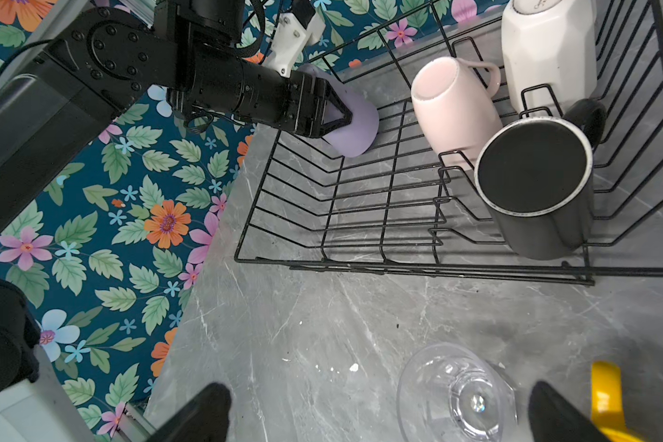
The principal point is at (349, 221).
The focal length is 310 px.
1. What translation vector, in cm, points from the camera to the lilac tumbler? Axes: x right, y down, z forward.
(-3.4, -11.1, 47.3)
